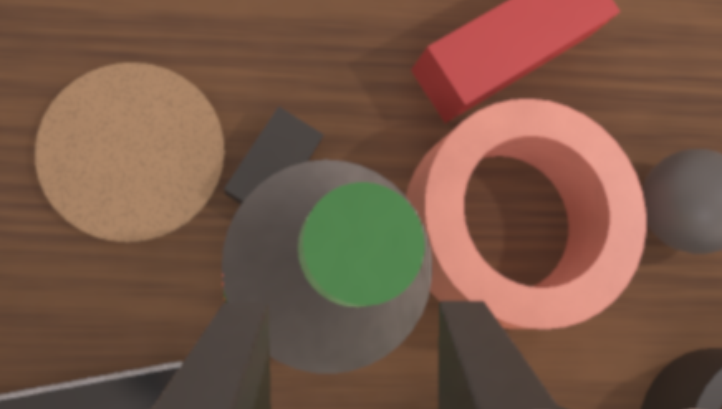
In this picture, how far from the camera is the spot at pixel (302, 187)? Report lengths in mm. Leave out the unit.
233
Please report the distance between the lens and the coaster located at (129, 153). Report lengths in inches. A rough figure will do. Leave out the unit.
16
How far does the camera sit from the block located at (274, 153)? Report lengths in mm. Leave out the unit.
395
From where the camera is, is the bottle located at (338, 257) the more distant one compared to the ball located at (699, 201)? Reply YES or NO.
NO
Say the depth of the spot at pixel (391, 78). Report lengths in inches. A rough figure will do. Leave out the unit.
17
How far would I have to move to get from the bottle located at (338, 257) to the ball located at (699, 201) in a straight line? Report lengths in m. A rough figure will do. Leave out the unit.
0.27
